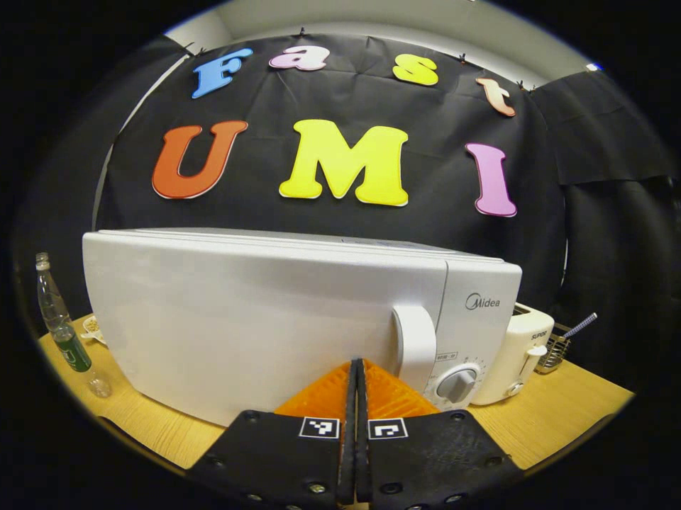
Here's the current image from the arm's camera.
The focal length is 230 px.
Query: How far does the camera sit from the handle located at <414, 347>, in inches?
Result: Approximately 4.3 inches.
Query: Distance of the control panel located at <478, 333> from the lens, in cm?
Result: Somewhere near 12.7 centimetres.
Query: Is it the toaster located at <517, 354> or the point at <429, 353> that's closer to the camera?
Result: The point at <429, 353> is the nearer one.
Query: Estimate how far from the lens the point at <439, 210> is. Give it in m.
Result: Around 0.570 metres.
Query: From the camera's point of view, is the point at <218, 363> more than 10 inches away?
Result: No.
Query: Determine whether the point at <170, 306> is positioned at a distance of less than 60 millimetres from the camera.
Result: No.
